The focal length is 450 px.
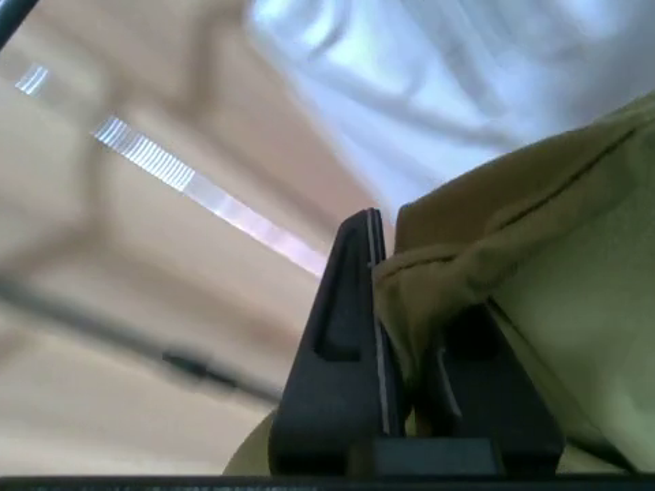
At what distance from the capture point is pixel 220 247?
691 millimetres

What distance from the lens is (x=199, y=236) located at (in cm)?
67.0

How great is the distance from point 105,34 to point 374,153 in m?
0.38

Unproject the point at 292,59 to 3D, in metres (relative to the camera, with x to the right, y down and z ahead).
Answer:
(-0.044, -0.238, 0.579)

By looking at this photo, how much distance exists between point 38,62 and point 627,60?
0.66 meters

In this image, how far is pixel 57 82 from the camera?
0.49 m

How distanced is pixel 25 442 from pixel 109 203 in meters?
0.35

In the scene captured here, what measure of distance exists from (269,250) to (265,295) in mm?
117

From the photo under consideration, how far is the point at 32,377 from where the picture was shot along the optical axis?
634 mm

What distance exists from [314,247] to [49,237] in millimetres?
360

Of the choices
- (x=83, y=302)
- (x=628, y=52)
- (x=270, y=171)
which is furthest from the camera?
(x=270, y=171)

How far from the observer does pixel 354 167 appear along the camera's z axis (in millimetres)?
713

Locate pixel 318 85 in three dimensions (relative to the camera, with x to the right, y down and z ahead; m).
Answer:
(-0.011, -0.216, 0.608)

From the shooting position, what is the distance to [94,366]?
0.69m

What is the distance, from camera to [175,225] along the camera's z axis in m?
0.65

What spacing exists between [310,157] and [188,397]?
0.46 meters

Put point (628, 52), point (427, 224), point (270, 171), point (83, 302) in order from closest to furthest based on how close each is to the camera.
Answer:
point (427, 224) → point (628, 52) → point (83, 302) → point (270, 171)

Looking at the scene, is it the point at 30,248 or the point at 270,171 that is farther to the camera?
the point at 270,171

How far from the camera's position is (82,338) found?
0.68m

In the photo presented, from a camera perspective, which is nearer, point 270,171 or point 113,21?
point 113,21

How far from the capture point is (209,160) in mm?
590

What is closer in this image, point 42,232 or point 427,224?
point 427,224

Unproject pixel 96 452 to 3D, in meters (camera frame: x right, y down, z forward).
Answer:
(-0.345, 0.310, 0.692)
